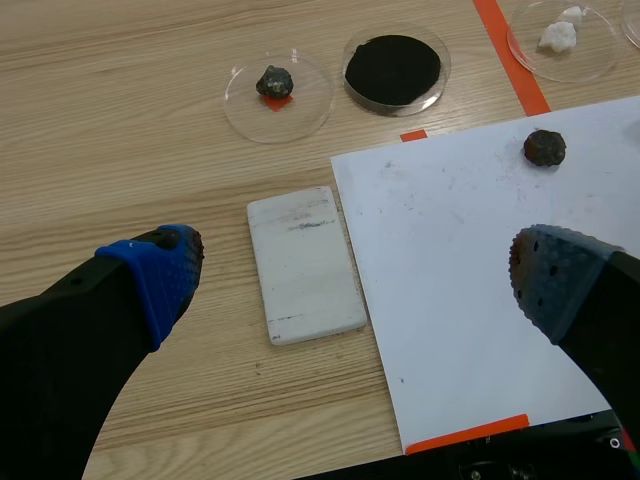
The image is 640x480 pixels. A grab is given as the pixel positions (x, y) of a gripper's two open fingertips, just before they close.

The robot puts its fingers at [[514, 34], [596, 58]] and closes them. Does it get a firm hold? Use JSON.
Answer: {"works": true}

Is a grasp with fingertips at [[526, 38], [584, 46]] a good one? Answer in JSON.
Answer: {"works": true}

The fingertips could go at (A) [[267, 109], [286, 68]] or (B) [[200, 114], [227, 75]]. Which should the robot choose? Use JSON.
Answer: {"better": "A", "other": "misses"}

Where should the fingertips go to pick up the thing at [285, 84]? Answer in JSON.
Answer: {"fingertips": [[265, 114], [288, 64]]}

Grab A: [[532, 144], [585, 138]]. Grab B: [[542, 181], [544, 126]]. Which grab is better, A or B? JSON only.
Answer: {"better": "B", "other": "finger_hits_object"}

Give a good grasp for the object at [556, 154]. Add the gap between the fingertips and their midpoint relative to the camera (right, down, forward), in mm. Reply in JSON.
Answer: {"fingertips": [[514, 156], [567, 149]], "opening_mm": 40, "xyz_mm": [162, -70, 290]}

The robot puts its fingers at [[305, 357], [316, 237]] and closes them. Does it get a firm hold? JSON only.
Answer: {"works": false, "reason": "finger_hits_object"}

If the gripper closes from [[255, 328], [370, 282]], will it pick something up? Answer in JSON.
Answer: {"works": true}

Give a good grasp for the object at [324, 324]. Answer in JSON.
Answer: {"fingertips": [[244, 279], [363, 250]]}

